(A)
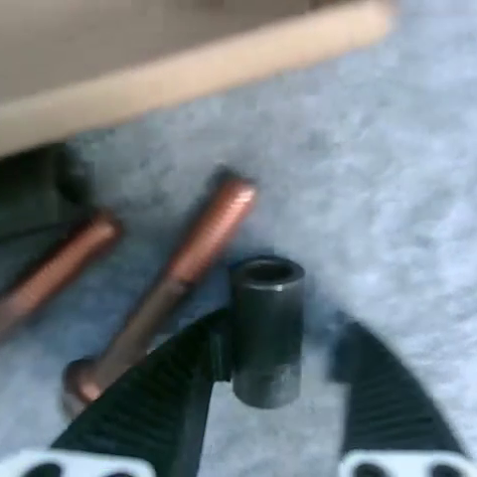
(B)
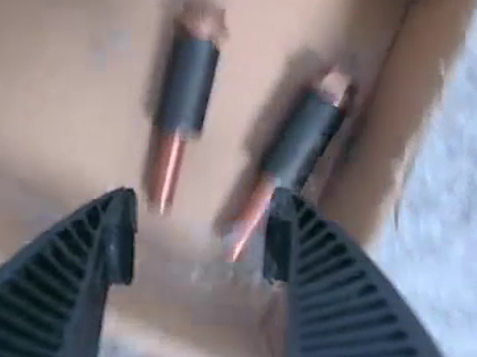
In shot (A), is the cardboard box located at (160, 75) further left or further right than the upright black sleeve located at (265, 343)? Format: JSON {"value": "left"}
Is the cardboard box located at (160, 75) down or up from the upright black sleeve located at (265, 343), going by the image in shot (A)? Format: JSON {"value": "up"}
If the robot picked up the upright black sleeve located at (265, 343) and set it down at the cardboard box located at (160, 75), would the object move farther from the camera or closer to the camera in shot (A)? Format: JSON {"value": "closer"}
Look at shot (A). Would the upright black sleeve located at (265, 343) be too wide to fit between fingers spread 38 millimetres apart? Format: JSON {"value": false}
